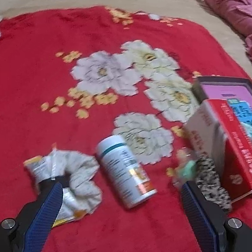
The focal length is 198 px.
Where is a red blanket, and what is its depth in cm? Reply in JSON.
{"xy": [25, 91], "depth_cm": 37.0}
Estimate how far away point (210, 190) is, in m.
0.260
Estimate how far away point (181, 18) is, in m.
0.767
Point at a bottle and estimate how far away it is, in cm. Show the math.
Position in the image: (126, 171)
Edges: (109, 179), (138, 162)
Size in pixels = √((138 - 109)² + (179 - 162)²) = 34 px
Real size ≈ 5.0 cm
Distance from the camera = focal length · real size / size in pixels = 198 · 5.0 / 34 = 29.1 cm
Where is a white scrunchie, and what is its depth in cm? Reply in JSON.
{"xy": [75, 176], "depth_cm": 27.1}
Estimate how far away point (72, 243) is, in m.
0.228
